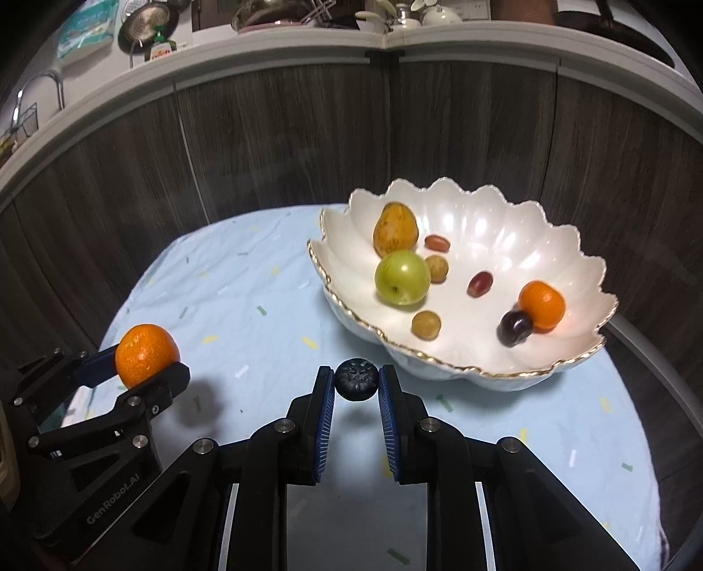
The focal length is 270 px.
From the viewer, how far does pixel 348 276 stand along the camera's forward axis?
0.800 ft

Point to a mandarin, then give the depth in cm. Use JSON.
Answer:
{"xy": [541, 306], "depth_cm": 18.4}

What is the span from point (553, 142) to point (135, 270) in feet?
2.493

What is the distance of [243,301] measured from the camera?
266 millimetres

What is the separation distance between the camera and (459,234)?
0.313 m

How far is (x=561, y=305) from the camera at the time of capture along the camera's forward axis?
179 mm

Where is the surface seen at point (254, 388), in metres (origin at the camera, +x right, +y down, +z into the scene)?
(-0.079, 0.068, 0.195)

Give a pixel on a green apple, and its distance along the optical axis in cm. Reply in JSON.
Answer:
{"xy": [401, 277], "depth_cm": 21.5}

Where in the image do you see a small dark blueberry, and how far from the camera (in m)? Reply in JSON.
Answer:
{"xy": [356, 378], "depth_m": 0.116}

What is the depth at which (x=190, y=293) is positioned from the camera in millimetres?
280

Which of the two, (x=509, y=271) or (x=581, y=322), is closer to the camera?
(x=581, y=322)

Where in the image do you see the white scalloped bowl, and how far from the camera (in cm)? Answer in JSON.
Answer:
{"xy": [491, 229], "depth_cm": 29.8}

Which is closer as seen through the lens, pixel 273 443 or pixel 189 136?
pixel 273 443

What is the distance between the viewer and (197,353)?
217mm

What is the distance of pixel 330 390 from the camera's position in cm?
10.3

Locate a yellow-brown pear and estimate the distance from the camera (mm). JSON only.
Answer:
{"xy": [394, 229], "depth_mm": 270}

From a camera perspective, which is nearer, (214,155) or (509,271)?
(509,271)

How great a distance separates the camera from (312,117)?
441 millimetres

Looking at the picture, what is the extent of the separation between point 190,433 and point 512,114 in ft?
1.830

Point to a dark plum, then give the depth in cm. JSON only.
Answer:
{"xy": [515, 328], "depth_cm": 18.8}

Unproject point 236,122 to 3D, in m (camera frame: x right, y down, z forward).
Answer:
(-0.213, -0.321, 0.371)

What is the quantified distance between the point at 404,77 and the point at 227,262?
512 millimetres

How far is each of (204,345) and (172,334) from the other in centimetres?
4.9
